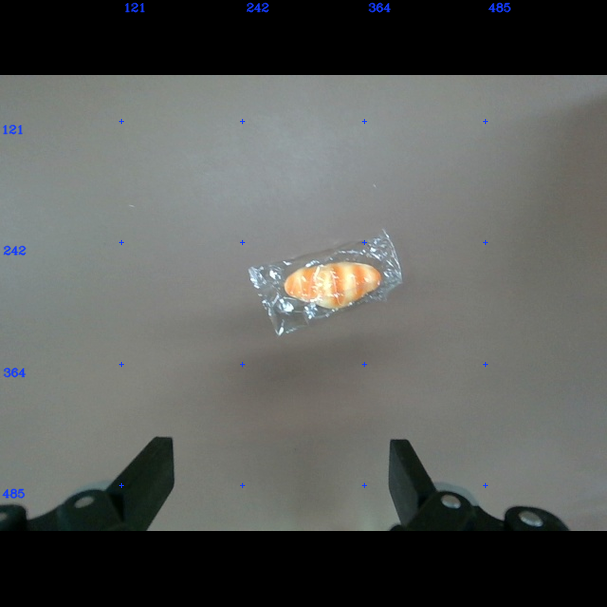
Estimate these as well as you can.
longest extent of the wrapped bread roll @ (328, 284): 20.0 centimetres
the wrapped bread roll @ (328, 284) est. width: 8.6 centimetres
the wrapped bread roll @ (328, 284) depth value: 49.3 centimetres
